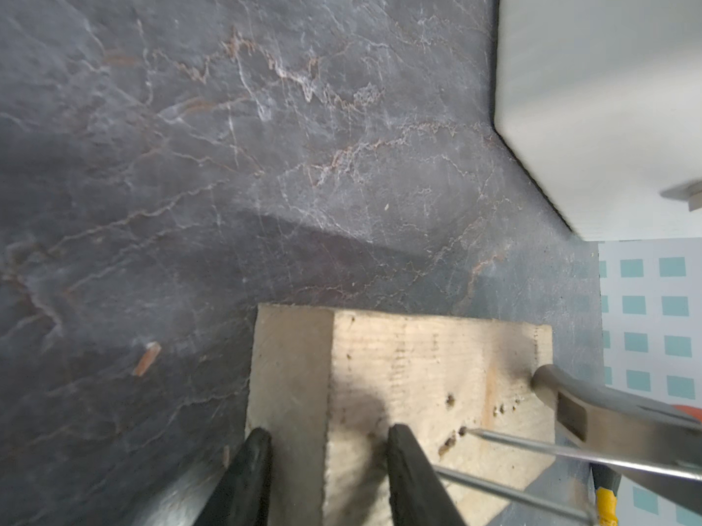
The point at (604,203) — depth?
About 0.343 meters
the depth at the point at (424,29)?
About 0.205 meters
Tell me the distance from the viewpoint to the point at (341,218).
About 0.144 meters
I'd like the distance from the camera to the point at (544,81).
About 0.245 meters
